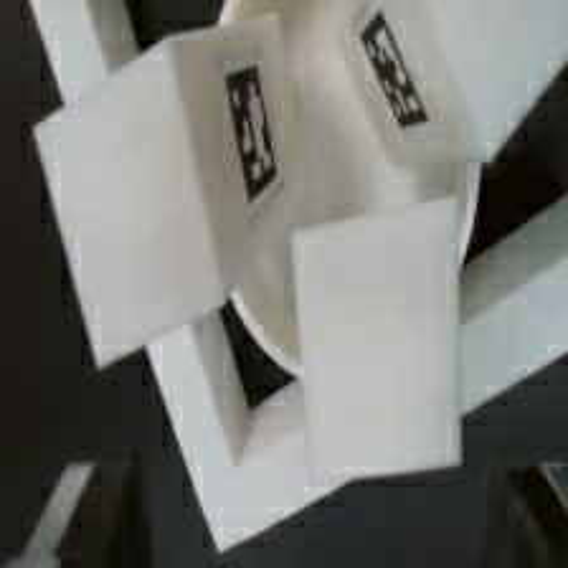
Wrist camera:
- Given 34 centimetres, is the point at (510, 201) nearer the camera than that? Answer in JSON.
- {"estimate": true}
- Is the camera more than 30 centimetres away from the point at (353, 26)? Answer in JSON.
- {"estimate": false}
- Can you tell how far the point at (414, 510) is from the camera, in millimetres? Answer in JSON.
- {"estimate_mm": 203}
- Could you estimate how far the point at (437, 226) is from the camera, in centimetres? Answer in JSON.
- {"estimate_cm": 8.6}
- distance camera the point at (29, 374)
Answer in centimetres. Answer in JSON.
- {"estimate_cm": 21.7}
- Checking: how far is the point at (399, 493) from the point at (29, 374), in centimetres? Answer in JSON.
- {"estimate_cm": 19.9}
